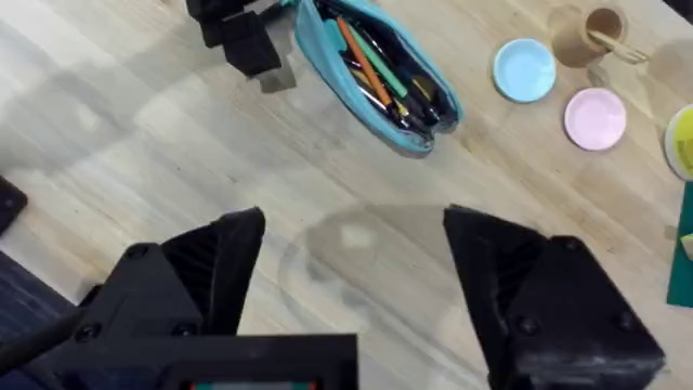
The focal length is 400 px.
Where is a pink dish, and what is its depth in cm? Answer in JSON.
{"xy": [595, 117], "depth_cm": 50.5}
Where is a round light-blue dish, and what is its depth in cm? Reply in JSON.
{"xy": [524, 70], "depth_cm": 49.9}
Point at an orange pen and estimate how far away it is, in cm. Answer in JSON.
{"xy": [363, 60], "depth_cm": 45.7}
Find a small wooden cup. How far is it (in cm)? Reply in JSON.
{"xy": [590, 31], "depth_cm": 46.8}
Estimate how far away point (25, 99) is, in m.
0.483
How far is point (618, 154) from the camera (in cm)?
51.3
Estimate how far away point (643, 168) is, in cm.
51.4
